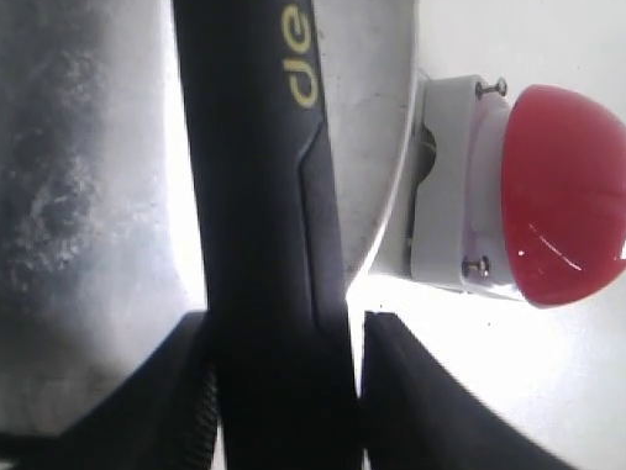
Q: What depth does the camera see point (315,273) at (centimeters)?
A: 10.3 centimeters
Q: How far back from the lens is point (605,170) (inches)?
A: 8.9 inches
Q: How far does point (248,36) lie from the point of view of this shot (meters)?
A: 0.095 meters
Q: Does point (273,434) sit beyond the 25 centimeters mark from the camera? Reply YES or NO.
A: NO
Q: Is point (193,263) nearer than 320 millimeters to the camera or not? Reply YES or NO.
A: YES
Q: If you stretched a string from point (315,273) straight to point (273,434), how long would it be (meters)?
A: 0.027 meters
